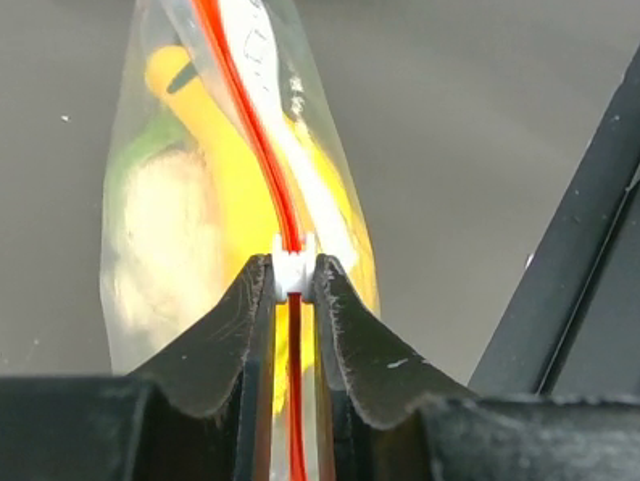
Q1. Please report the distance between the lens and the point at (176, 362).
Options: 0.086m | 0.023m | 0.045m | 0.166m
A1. 0.086m

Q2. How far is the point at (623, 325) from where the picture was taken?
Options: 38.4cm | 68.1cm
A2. 38.4cm

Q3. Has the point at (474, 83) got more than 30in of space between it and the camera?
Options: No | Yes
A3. No

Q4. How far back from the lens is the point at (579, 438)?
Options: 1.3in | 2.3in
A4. 1.3in

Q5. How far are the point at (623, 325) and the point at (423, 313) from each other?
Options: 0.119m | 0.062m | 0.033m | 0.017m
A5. 0.119m

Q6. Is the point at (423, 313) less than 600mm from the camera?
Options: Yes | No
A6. Yes

